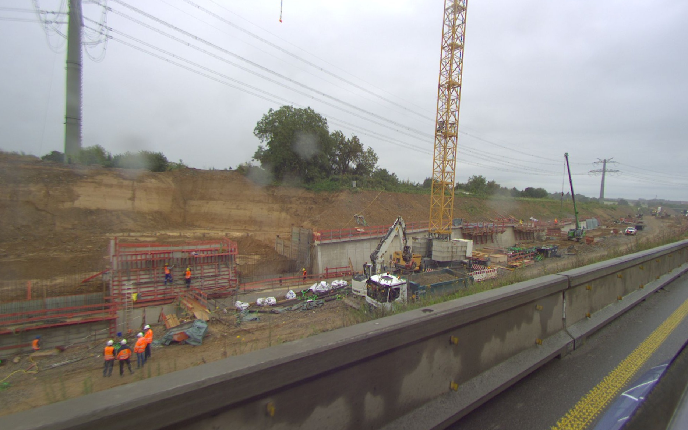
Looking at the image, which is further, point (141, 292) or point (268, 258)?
point (268, 258)

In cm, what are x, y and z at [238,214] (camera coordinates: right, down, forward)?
(-1652, -7, 5724)

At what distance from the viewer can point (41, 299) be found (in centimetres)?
2821

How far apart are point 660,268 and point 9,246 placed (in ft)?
172

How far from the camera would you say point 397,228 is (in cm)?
2982

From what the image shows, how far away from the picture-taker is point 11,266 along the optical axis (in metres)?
34.7

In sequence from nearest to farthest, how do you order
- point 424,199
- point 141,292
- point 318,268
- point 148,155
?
1. point 141,292
2. point 318,268
3. point 424,199
4. point 148,155

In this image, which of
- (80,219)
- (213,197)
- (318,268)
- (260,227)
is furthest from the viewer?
(213,197)

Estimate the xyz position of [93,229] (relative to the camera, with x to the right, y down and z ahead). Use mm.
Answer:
(-31275, 1785, 45290)

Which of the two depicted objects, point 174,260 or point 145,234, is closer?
point 174,260

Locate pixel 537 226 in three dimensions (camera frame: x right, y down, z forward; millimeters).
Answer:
(39707, 2353, 75288)

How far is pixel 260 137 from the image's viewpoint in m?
70.2

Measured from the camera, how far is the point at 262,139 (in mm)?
69814

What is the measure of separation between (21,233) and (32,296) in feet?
49.8

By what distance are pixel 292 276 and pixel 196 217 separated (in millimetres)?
26199

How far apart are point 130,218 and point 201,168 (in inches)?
719

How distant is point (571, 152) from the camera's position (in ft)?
223

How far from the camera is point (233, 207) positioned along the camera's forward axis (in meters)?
58.2

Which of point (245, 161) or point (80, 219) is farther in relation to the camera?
point (245, 161)

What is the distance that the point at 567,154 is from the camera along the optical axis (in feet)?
222

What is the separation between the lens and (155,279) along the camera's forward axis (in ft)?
101

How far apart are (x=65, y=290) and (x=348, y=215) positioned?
32.6 meters

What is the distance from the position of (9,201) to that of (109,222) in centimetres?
1048
